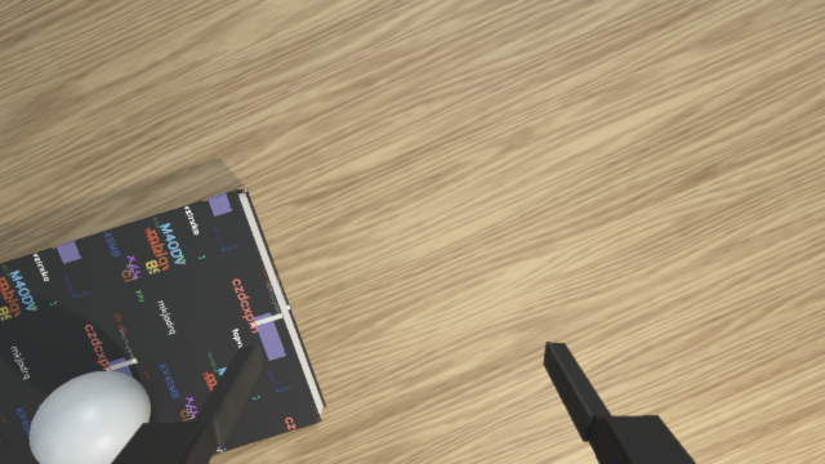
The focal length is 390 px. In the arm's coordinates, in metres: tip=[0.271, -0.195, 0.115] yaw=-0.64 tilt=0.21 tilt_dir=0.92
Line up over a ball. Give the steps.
Ball: pixel (89, 419)
Where the gripper would land: (403, 268)
Error right in the picture: about -0.174 m
Error up in the picture: about -0.070 m
Picture right, in the arm's axes = (cos(yaw), sin(yaw)) = (cos(-0.64), sin(-0.64)) = (0.802, -0.597)
Picture up, in the arm's axes = (-sin(yaw), cos(yaw)) = (0.597, 0.802)
Move = error right * picture right + error up * picture up = -0.174 * (0.802, -0.597) + (-0.070) * (0.597, 0.802) = (-0.181, 0.048) m
Target = tip + move = (0.271, -0.195) + (-0.181, 0.048) = (0.090, -0.147) m
Distance to move = sqrt((-0.181)^2 + 0.048^2) = 0.187 m
Lined up already (within 0.02 m)? 0.187 >= 0.02, so no
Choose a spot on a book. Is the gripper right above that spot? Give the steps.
Book: pixel (155, 321)
Where the gripper would land: (403, 268)
Error right in the picture: about -0.165 m
Error up in the picture: about -0.032 m
Picture right, in the arm's axes = (cos(yaw), sin(yaw)) = (cos(-0.64), sin(-0.64)) = (0.802, -0.597)
Picture up, in the arm's axes = (-sin(yaw), cos(yaw)) = (0.597, 0.802)
Move = error right * picture right + error up * picture up = -0.165 * (0.802, -0.597) + (-0.032) * (0.597, 0.802) = (-0.151, 0.073) m
Target = tip + move = (0.271, -0.195) + (-0.151, 0.073) = (0.120, -0.122) m
Distance to move = sqrt((-0.151)^2 + 0.073^2) = 0.168 m
Lined up (within 0.02 m)? 0.168 >= 0.02, so no
